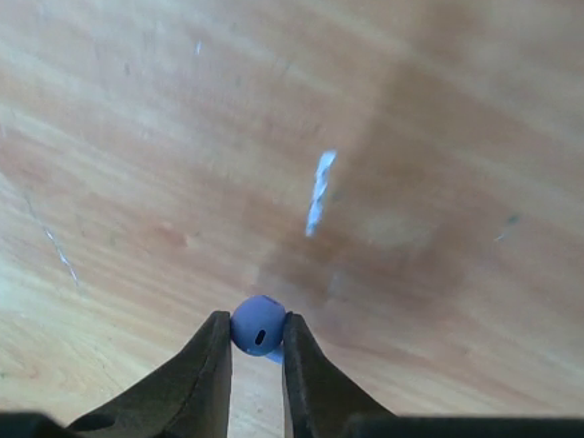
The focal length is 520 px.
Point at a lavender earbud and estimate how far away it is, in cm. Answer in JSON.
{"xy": [258, 323], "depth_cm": 14.0}
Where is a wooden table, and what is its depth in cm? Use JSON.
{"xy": [459, 143], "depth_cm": 12.6}
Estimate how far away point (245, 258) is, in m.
0.16
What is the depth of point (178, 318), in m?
0.18
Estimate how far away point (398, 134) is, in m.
0.13
